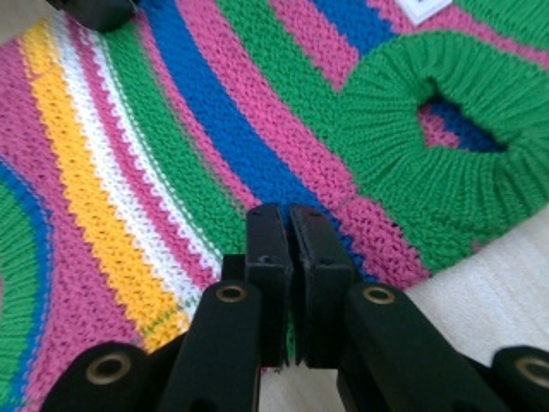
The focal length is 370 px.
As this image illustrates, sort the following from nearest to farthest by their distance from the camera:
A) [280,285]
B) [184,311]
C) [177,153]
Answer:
[280,285] → [184,311] → [177,153]

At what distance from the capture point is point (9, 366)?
11.1 centimetres

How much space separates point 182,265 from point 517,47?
124 millimetres

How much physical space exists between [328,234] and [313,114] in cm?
5.3

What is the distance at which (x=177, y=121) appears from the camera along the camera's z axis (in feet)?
0.419

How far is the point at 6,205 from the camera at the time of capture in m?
0.127

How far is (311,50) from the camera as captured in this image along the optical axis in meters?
0.129

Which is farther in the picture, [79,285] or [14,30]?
[14,30]

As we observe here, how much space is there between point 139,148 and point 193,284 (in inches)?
2.05

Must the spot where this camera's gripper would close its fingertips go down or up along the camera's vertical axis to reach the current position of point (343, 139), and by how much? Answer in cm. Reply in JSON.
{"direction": "up", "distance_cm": 2.7}

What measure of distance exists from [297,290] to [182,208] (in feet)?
0.181

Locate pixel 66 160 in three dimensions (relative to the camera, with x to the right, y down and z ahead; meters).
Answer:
(-0.076, -0.017, 0.131)

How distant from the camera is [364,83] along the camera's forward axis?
0.403 ft

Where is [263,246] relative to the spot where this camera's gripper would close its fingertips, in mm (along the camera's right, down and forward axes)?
(-2, 2, -35)

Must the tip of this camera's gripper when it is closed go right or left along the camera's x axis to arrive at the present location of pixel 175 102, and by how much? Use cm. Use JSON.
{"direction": "left", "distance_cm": 3.5}

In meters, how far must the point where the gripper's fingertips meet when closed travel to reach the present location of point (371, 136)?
0.040

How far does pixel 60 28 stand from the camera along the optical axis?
143 millimetres

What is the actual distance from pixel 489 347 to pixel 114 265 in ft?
0.366

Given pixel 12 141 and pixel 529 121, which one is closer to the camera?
pixel 529 121

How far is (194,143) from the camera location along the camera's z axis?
0.125 m

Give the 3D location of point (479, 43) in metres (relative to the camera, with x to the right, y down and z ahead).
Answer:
(0.064, -0.051, 0.122)

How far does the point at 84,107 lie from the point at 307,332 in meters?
0.116

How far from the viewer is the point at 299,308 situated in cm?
7.8

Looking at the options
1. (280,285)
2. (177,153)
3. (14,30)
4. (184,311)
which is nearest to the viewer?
(280,285)

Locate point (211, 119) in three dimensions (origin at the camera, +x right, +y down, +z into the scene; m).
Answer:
(-0.022, -0.030, 0.126)

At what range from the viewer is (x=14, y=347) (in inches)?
4.46

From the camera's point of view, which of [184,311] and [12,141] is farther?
[12,141]
